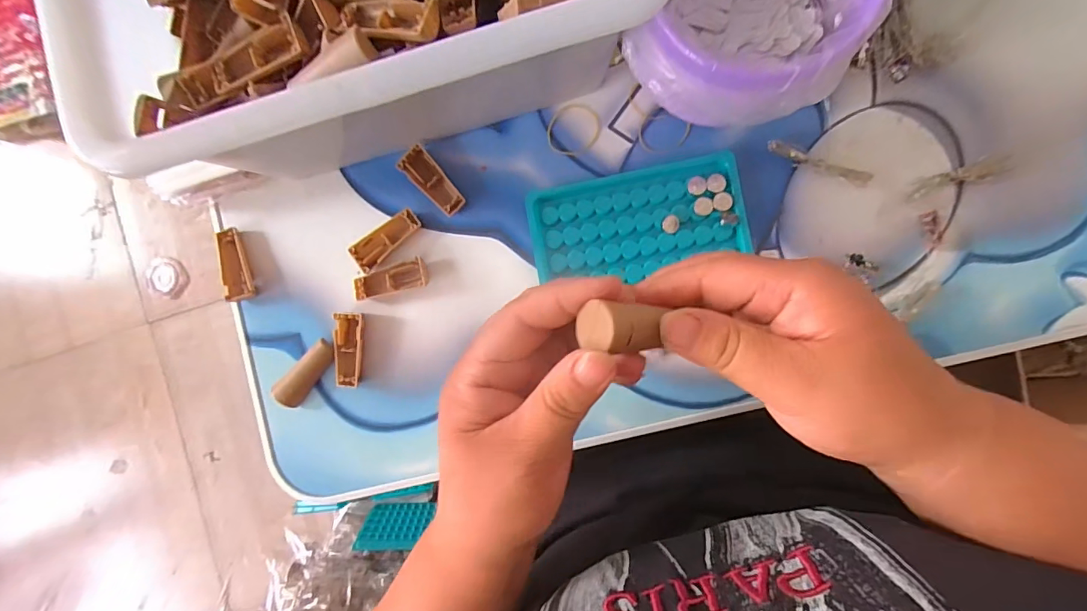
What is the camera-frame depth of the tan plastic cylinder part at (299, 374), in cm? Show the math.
Edges: (332, 344), (275, 401)
Actual size across the line of sight ≈ 5.4 cm
Size in pixels = √((332 − 275)² + (401 − 344)²) = 81 px
Focal length ≈ 460 px
Distance from the camera = focal length × actual size / size in pixels = 460 × 5.4 / 81 = 30.7 cm
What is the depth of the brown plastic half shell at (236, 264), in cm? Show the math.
Edges: (224, 229), (242, 299)
Actual size across the line of sight ≈ 5.1 cm
Size in pixels = √((242 − 224)² + (299 − 229)²) = 72 px
Distance from the camera = focal length × actual size / size in pixels = 460 × 5.1 / 72 = 32.6 cm
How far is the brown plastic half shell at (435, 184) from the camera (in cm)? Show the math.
Edges: (405, 152), (461, 209)
Actual size across the line of sight ≈ 5.2 cm
Size in pixels = √((461 − 405)² + (209 − 152)²) = 80 px
Distance from the camera = focal length × actual size / size in pixels = 460 × 5.2 / 80 = 29.9 cm
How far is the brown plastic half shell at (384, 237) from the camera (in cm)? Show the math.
Edges: (355, 262), (416, 217)
Actual size across the line of sight ≈ 5.1 cm
Size in pixels = √((416 − 355)² + (262 − 217)²) = 76 px
Distance from the camera = focal length × actual size / size in pixels = 460 × 5.1 / 76 = 30.9 cm
